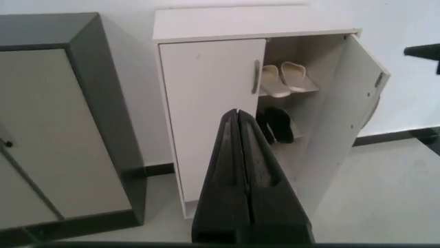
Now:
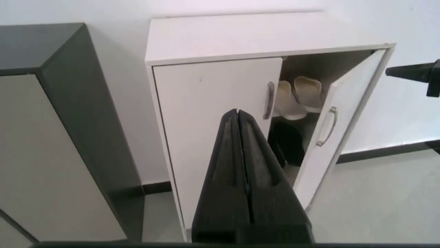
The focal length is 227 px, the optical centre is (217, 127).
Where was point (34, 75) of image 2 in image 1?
[63, 50]
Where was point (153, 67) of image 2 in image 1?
[159, 44]
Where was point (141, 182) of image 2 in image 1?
[144, 164]
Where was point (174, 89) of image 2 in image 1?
[177, 65]
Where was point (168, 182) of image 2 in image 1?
[171, 164]
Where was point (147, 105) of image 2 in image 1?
[151, 90]
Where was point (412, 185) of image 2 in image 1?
[396, 169]
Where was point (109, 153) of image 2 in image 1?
[118, 130]
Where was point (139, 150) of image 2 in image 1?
[143, 133]
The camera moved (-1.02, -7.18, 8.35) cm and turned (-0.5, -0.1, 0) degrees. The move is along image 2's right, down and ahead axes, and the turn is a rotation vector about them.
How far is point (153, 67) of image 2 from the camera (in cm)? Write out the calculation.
Match in image 1: (159, 44)
Lens distortion: small
With the camera's turn undone = (159, 44) rotated by (0.5, 0.1, 0) degrees = (159, 42)
Parallax in y = 42 − 67 = -25 px
Pixels from centre = 42 − 127 = -85 px
Depth = (focal length × move down − pixels from centre × move ahead) / parallax = (227 × (-7.18) − (-85) × 8.35) / (-25) = (-1629.86 − (-709.75)) / (-25) = -920.11 / (-25) = 36.8 cm
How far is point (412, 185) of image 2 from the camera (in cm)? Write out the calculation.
Match in image 1: (396, 169)
Lens distortion: small
With the camera's turn undone = (396, 169) rotated by (0.5, 0.1, 0) degrees = (396, 167)
Parallax in y = 167 − 185 = -18 px
Pixels from centre = 167 − 127 = 40 px
Depth = (focal length × move down − pixels from centre × move ahead) / parallax = (227 × (-7.18) − 40 × 8.35) / (-18) = (-1629.86 − 334) / (-18) = -1963.86 / (-18) = 109.1 cm
